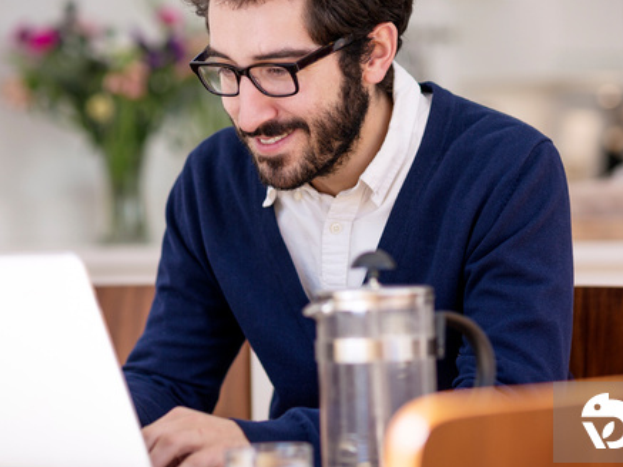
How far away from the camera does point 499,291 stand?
212cm

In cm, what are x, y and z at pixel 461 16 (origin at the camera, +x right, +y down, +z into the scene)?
(55, -80, 839)

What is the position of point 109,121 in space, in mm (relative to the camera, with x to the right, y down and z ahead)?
(-484, -268, 5433)

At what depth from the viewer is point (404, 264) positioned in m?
2.35

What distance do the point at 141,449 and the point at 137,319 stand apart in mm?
1335

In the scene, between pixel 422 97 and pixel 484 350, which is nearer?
pixel 484 350

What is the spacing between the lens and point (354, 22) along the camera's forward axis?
233 cm

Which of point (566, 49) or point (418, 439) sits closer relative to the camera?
point (418, 439)

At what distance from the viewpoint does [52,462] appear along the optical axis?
162 cm

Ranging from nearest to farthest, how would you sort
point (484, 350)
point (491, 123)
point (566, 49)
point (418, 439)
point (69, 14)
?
1. point (418, 439)
2. point (484, 350)
3. point (491, 123)
4. point (69, 14)
5. point (566, 49)

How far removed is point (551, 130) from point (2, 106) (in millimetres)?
4799

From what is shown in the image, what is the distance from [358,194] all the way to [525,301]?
387 mm

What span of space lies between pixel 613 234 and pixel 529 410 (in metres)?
3.22

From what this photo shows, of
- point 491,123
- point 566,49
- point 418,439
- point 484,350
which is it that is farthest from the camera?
point 566,49

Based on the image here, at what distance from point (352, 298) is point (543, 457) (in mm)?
197

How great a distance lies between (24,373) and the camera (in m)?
1.60

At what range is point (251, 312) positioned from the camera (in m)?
2.46

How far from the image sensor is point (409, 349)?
1487 millimetres

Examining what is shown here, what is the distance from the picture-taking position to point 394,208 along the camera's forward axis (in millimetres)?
2350

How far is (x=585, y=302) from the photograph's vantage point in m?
2.39

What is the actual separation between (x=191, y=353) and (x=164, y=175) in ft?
11.8

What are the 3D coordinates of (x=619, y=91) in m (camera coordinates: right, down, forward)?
(1.41, -0.65, 10.41)

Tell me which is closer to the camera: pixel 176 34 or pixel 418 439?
pixel 418 439
